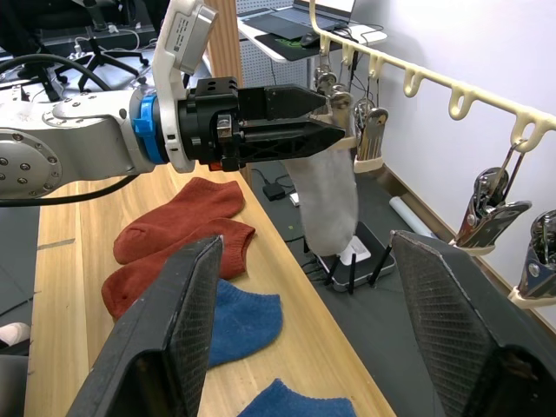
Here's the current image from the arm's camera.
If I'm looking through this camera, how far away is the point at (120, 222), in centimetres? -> From the viewpoint of this photo, the point at (120, 222) is 46.9 cm away.
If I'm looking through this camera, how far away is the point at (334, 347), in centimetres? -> From the viewpoint of this photo, the point at (334, 347) is 33.5 cm away.
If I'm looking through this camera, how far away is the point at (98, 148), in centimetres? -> From the viewpoint of this photo, the point at (98, 148) is 23.2 cm away.
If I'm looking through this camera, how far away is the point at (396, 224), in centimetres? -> From the viewpoint of this photo, the point at (396, 224) is 128.6 cm away.
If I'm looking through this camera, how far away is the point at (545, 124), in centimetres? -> From the viewpoint of this photo, the point at (545, 124) is 16.3 cm away.
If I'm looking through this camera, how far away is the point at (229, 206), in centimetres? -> From the viewpoint of this photo, the point at (229, 206) is 48.2 cm away.
